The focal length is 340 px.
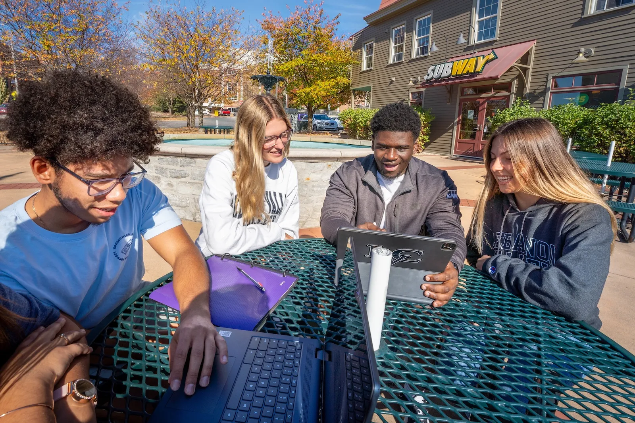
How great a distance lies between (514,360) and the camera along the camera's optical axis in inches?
46.1

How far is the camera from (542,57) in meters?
10.3

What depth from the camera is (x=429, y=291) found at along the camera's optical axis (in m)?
1.44

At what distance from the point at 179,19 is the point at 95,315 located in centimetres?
1478

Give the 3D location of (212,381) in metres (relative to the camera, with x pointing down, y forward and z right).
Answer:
(0.46, 0.92, -0.28)

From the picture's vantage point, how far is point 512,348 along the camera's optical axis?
3.98ft

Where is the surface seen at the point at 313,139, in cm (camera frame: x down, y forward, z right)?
(-229, 1090, -13)

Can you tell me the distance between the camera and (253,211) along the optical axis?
2.35 meters

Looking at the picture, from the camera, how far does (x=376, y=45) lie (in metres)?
17.1

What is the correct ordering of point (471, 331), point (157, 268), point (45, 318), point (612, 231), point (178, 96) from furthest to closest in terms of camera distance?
point (178, 96) → point (157, 268) → point (612, 231) → point (471, 331) → point (45, 318)

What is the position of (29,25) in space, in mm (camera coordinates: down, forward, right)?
(-6326, 11719, -9794)

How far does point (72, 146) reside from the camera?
45.3 inches

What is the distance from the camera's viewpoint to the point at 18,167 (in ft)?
27.1

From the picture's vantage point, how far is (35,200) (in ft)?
4.02

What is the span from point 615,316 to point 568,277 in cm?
206

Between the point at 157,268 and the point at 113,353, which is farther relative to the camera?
the point at 157,268

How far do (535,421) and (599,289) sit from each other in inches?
32.7

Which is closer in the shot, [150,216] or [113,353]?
[113,353]

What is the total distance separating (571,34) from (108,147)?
1240 cm

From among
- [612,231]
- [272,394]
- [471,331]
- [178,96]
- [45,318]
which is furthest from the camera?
[178,96]

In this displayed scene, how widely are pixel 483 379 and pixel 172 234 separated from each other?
4.48ft

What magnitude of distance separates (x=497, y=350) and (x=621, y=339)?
212 cm

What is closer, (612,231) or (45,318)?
(45,318)
